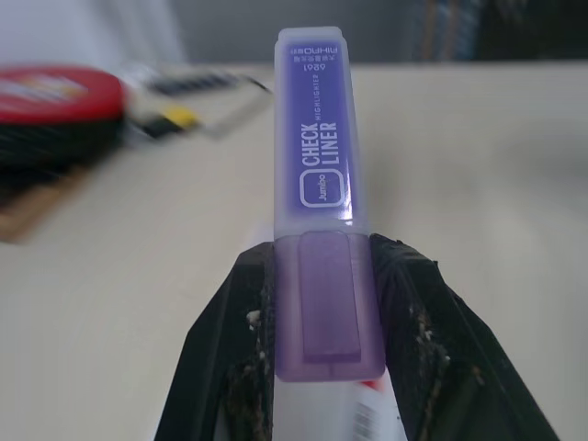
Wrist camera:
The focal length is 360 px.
**Can you tell if the point at <298, 240> is more than 7.2 cm away from the camera?
[A] No
[B] Yes**
B

**Can you tell if the point at <209, 313> is more than 4 cm away from the camera?
[A] No
[B] Yes**
B

**Can you tell if the point at <359, 317> is more than 10 cm away from the camera?
[A] No
[B] Yes**
A

**Can you tell if the point at <299, 299> is more than 5 cm away from the camera?
[A] Yes
[B] No**
A

**Can you tell if the point at <332, 204> is more than 20 cm away from the camera?
[A] Yes
[B] No**
B

**Can you tell if the point at <283, 262> is more than 5 cm away from the camera?
[A] Yes
[B] No**
A

**Taking 90 cm as the threshold, is the point at <148, 84> beyond it from the camera?
[A] No
[B] Yes**
A

